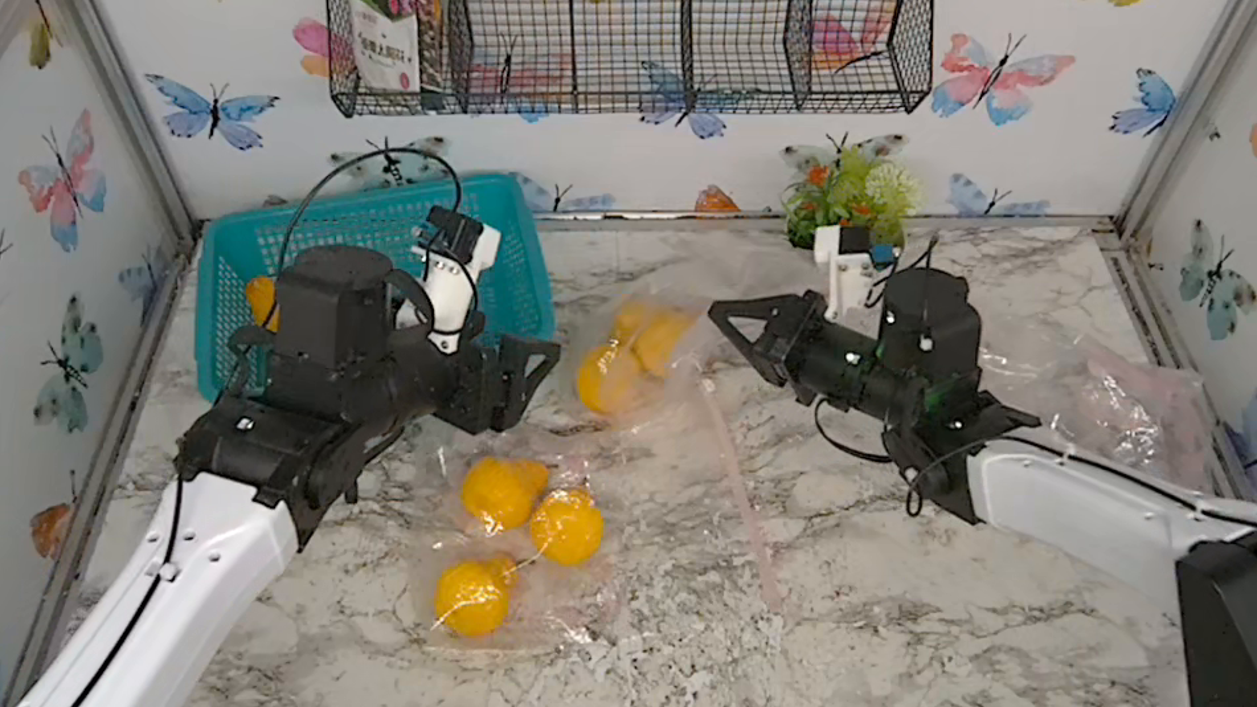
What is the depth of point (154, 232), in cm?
121.6
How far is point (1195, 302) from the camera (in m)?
1.15
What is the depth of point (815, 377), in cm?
77.6
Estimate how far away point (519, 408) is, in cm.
69.7
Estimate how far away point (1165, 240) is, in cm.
121.9
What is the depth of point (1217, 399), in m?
1.12
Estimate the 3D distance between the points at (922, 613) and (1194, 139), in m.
0.64
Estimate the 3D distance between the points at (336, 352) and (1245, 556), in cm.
49.8
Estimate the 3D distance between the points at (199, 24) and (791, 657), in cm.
86.6
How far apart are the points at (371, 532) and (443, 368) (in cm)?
37.1
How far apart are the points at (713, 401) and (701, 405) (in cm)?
1.5
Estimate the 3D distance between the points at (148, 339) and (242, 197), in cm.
20.6
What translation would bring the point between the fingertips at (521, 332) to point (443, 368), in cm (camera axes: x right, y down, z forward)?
-4.4, 2.3, -10.1
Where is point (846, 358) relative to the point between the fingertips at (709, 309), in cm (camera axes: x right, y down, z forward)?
9.5, 3.8, -9.0
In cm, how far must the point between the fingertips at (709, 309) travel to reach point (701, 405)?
20.7
